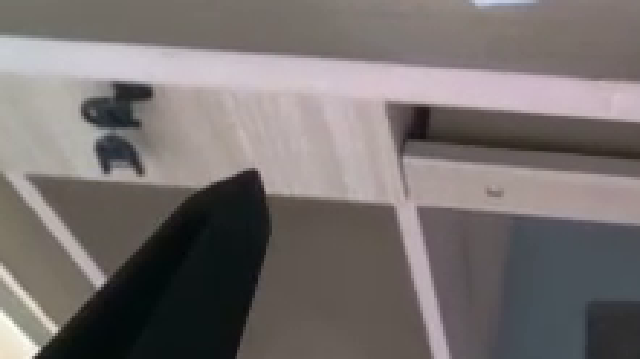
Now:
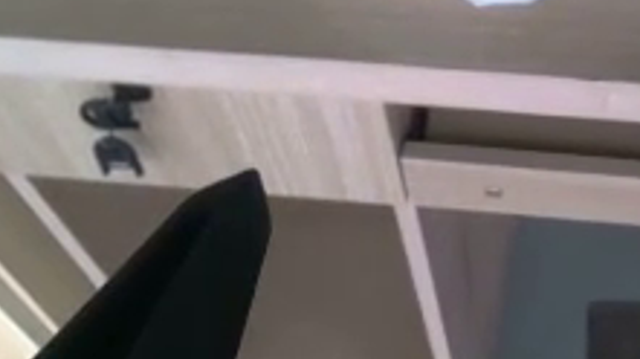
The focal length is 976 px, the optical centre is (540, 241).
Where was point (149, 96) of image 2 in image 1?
[150, 95]
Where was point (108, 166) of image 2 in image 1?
[109, 165]
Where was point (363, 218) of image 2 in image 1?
[363, 218]
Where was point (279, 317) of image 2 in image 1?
[278, 317]
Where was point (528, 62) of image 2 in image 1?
[530, 61]
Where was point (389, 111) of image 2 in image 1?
[390, 110]
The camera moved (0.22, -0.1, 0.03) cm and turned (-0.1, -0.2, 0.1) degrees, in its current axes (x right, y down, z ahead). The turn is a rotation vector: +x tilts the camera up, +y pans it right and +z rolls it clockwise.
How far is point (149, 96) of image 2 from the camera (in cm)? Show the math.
Same point in image 1: (150, 95)
Lens distortion: small
With the camera's turn undone = (150, 95) rotated by (0.1, 0.2, -0.1) degrees = (154, 94)
Shift in x = 154 - 149 = 5 px, too small to triangulate
Depth ≈ 51.7 cm
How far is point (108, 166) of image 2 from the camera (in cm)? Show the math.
Same point in image 1: (109, 165)
Lens distortion: small
With the camera's turn undone = (109, 165) rotated by (0.1, 0.2, -0.1) degrees = (113, 164)
Shift in x = 113 - 108 = 5 px, too small to triangulate
Depth ≈ 54.9 cm
